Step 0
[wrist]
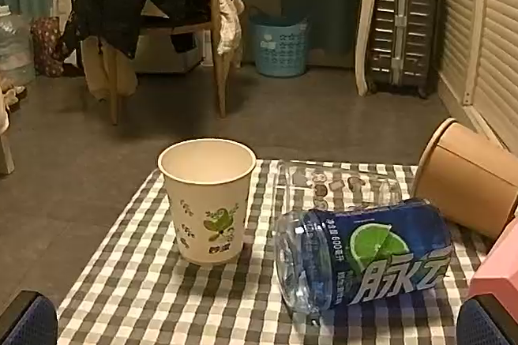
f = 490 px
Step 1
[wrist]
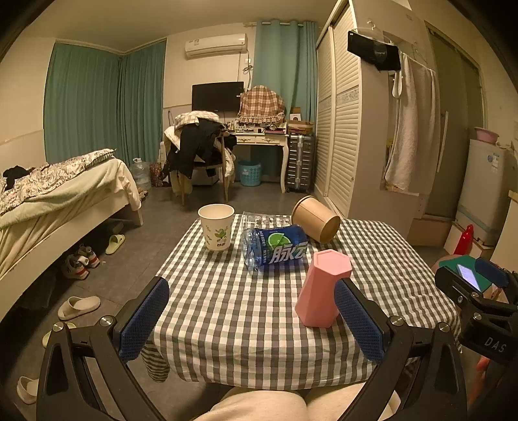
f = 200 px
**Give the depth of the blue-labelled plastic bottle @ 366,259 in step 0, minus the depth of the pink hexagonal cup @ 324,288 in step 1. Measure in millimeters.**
80 millimetres

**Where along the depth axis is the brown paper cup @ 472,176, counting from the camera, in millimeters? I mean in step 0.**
363 millimetres

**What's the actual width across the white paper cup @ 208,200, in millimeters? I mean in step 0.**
60 millimetres

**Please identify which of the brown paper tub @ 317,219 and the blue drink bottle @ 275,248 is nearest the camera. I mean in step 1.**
the blue drink bottle

